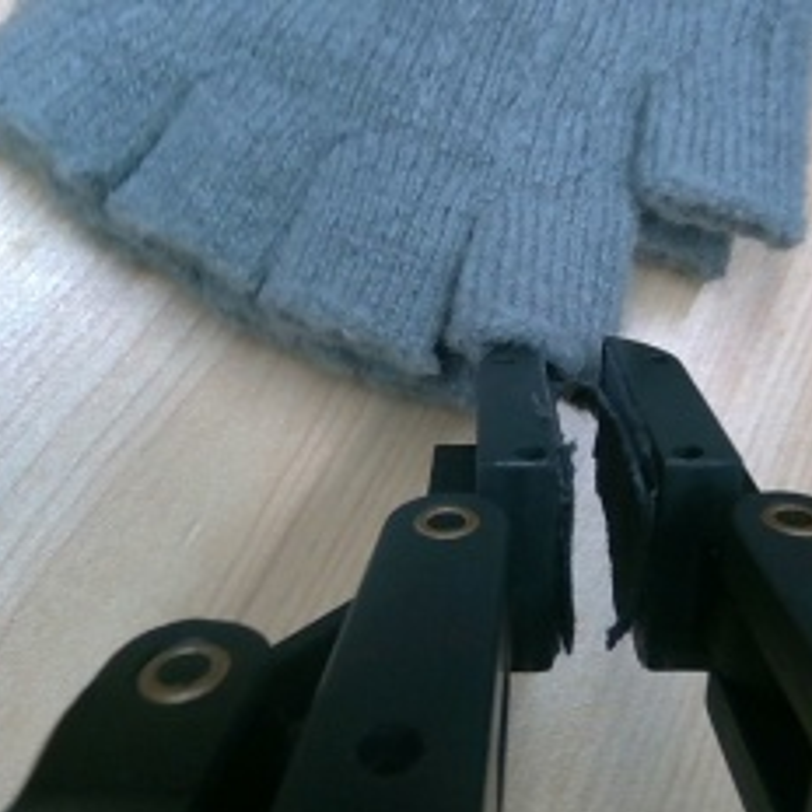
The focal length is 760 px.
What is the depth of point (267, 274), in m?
0.109
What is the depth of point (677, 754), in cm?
11.9
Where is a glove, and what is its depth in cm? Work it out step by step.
Position in the image: (383, 166)
Edge pixels: (64, 197), (803, 197)
Size in pixels = 803 - 64 = 739 px
True size ~ 11.4 cm
Distance from the camera = focal length * true size / size in pixels = 760 * 11.4 / 739 = 11.7 cm
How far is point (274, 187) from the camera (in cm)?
11.2
